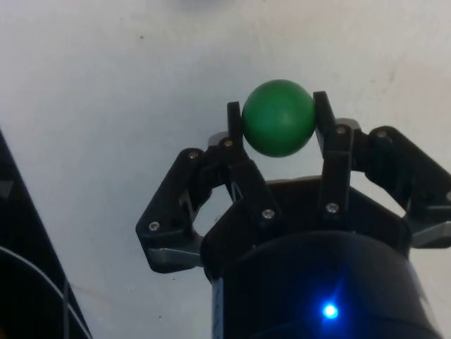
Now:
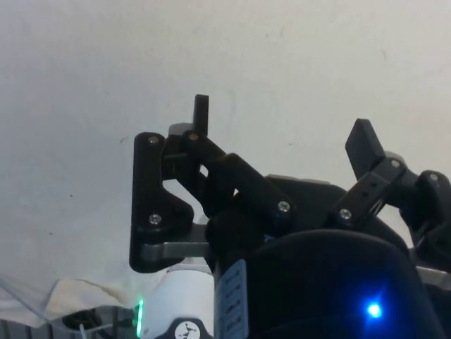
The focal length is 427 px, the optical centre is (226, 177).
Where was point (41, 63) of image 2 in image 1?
[121, 150]
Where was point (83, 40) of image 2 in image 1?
[158, 121]
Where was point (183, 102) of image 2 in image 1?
[277, 170]
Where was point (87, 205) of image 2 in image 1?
[189, 286]
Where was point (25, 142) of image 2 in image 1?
[119, 229]
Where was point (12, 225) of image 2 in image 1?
[120, 309]
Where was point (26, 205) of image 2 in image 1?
[130, 289]
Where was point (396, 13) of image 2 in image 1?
out of view
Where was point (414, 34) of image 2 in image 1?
out of view
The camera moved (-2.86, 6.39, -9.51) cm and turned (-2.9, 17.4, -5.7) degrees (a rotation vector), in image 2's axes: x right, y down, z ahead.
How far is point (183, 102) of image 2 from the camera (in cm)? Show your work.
In image 1: (277, 170)
Lens distortion: small
Without the rotation = (277, 170) rotated by (2.9, -17.4, 5.7) degrees = (148, 147)
Parallax in y = 147 - 102 = 45 px
Pixels from centre = 147 - 177 = -30 px
Depth = (focal length · move down - pixels from centre · move ahead) / parallax = (427 · 6.39 - (-30) · (-9.51)) / 45 = (2728.53 - 285.3) / 45 = 2443.23 / 45 = 54.3 cm
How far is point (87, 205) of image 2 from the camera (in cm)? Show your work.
In image 1: (189, 286)
Lens distortion: small
Without the rotation = (189, 286) rotated by (2.9, -17.4, 5.7) degrees = (41, 260)
Parallax in y = 260 - 205 = 55 px
Pixels from centre = 260 - 177 = 83 px
Depth = (focal length · move down - pixels from centre · move ahead) / parallax = (427 · 6.39 - 83 · (-9.51)) / 55 = (2728.53 - (-789.33)) / 55 = 3517.86 / 55 = 64.0 cm
